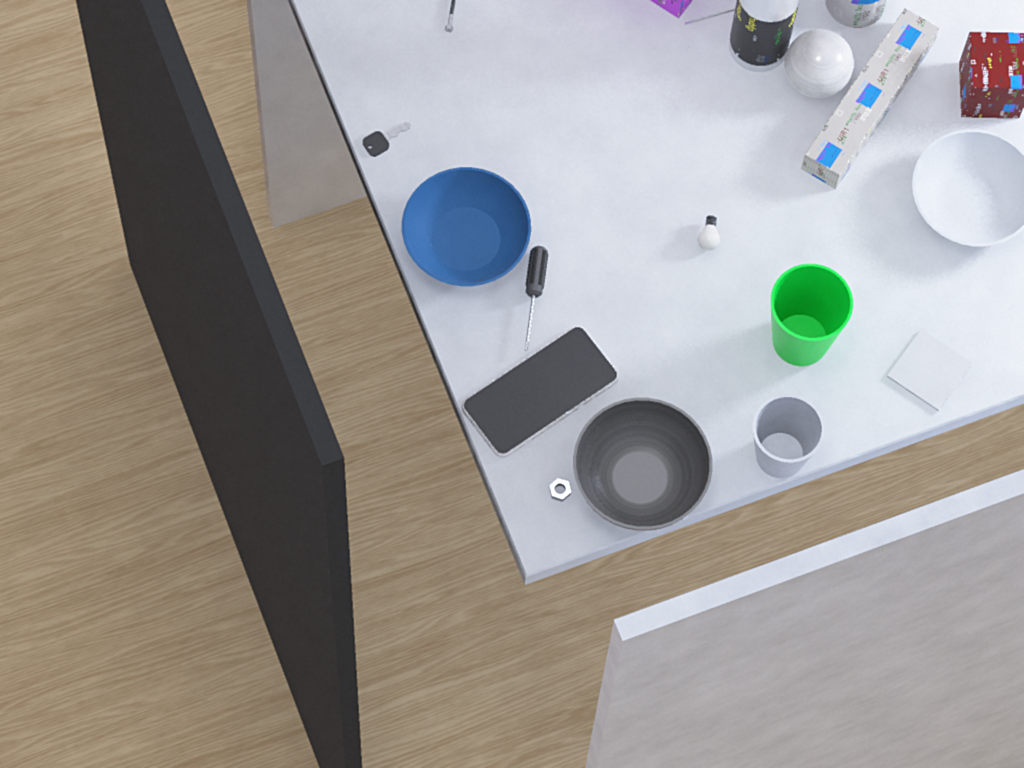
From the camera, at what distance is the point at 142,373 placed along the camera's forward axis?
4.422 metres

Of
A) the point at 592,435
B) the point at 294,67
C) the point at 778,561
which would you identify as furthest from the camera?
the point at 294,67

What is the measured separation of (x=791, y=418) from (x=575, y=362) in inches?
9.09

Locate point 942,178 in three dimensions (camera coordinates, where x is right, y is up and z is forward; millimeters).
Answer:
(455, 217, 3554)

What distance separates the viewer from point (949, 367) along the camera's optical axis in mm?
3480

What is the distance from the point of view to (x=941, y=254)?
3.529 m

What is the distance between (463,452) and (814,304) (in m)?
1.012

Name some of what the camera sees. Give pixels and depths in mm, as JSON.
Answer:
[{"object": "key", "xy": [382, 139], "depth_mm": 3554}, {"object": "screwdriver", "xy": [535, 279], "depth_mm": 3487}]

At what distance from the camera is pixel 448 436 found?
14.444 ft

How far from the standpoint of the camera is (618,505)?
341.6cm

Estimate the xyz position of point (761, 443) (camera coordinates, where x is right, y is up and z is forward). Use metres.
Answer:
(0.255, -0.061, 3.445)

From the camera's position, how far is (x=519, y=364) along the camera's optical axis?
346.4cm

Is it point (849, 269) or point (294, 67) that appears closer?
point (849, 269)

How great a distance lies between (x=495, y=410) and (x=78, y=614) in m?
1.048

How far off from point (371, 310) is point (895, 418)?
116.3 centimetres

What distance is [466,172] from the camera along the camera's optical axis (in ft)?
11.516

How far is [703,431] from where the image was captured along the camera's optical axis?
11.326ft
